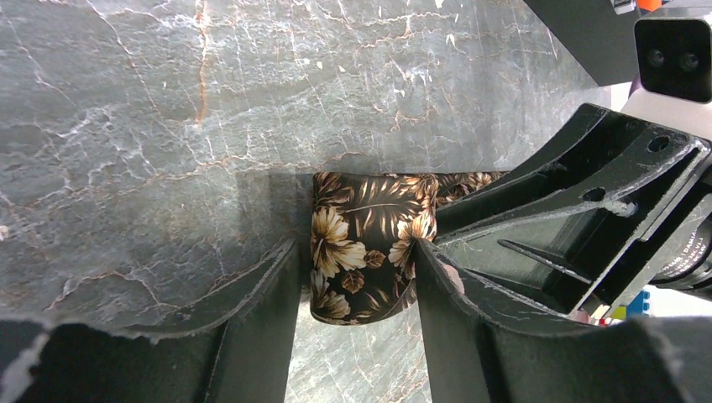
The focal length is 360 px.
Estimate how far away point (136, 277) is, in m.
0.110
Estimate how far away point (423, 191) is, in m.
0.146
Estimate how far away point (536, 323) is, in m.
0.067
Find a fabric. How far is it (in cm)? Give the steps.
Location: (374, 209)
Endpoints: (406, 175), (406, 307)
Span in pixels = 307 - 175 = 132 px
Real span ~ 5.4 cm
Distance from the camera = focal length * real span / span in pixels = 360 * 5.4 / 132 = 14.7 cm
